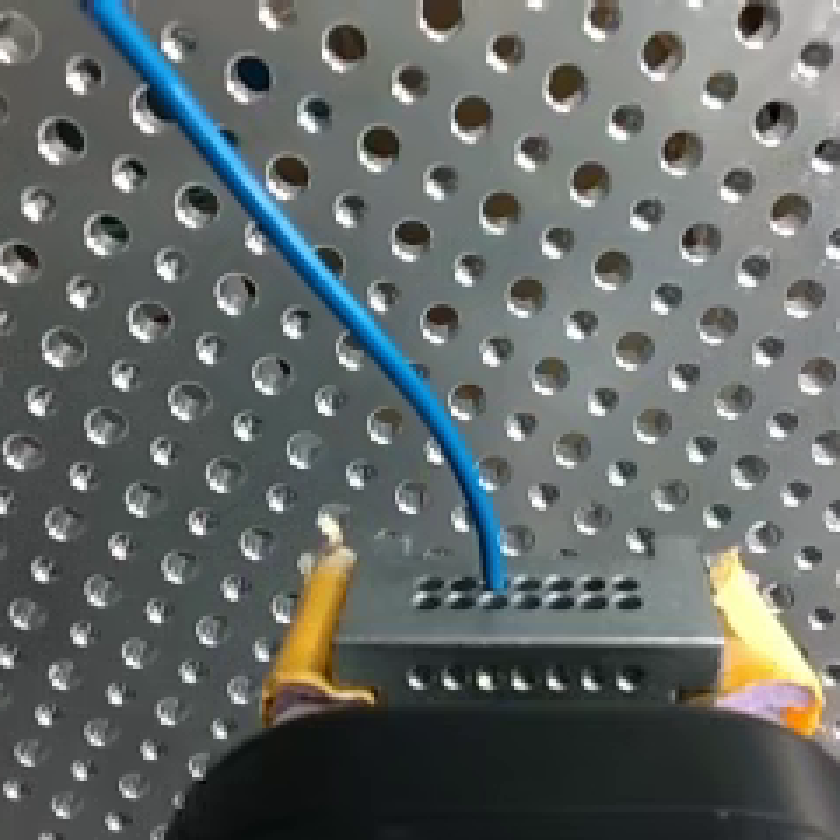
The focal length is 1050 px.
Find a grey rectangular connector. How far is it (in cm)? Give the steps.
Location: (600, 638)
Endpoints: (344, 621), (719, 621)
Apparent size = 719 − 344 = 375 px
True size ≈ 4.0 cm
Depth = focal length × true size ÷ apparent size = 1050 × 4.0 ÷ 375 = 11.2 cm
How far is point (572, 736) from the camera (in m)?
0.083
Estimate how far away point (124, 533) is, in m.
0.255
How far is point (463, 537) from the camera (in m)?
0.263
